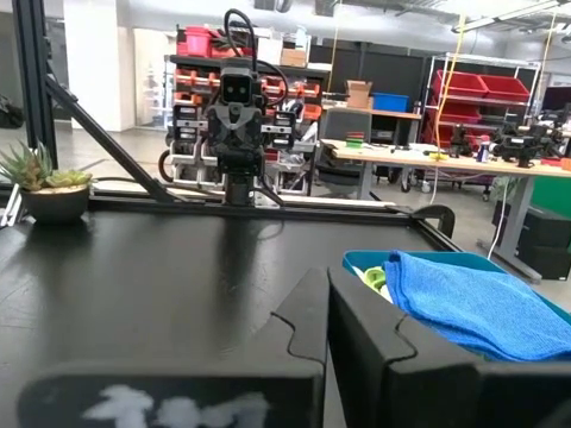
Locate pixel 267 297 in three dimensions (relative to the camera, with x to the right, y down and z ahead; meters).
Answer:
(-0.022, 0.101, 0.467)

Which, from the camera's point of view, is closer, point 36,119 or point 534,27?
point 36,119

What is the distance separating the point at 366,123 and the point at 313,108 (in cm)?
118.3

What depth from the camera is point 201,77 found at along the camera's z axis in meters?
2.108

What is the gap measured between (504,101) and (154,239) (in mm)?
3934

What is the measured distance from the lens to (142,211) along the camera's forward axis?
2.336 feet

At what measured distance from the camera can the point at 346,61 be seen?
4.135 meters

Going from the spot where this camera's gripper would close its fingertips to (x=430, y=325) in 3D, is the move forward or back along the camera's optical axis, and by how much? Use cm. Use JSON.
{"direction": "forward", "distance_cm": 16.4}

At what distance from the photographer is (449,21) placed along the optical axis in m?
4.501

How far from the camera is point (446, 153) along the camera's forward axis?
2.371 metres

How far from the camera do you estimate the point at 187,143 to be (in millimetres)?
2239

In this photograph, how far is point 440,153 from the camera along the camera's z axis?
92.78 inches

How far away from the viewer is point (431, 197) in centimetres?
367.7

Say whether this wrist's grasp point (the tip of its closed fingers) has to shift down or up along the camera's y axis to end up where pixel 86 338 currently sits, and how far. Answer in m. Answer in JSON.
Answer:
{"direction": "down", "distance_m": 0.100}

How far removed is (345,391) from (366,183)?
2.519m

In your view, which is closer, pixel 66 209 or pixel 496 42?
pixel 66 209

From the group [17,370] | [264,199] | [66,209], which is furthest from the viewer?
[264,199]

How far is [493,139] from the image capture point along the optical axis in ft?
7.552

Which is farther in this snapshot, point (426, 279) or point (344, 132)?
point (344, 132)

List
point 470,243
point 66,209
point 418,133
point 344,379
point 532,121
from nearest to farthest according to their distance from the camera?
point 344,379 → point 66,209 → point 532,121 → point 470,243 → point 418,133

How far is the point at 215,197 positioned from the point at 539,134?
215.2cm

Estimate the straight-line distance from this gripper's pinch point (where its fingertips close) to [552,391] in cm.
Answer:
7.5

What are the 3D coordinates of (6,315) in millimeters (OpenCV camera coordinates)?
(-282, 103, 390)

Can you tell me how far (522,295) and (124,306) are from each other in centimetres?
39.4

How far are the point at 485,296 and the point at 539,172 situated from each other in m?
2.182

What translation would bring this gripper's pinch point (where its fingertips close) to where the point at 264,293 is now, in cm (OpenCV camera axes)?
(-3.7, 7.8, 36.9)

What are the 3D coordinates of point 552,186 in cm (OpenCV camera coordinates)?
(177.2, -18.5, 255.0)
